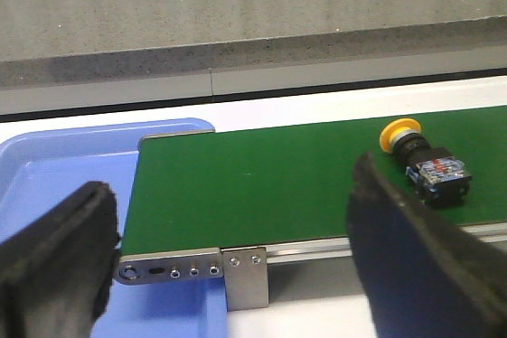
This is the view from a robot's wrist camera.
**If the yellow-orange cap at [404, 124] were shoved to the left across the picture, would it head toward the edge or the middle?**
the middle

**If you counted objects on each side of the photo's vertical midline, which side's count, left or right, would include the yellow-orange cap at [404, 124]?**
right

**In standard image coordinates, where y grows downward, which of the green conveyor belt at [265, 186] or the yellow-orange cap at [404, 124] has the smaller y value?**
the yellow-orange cap

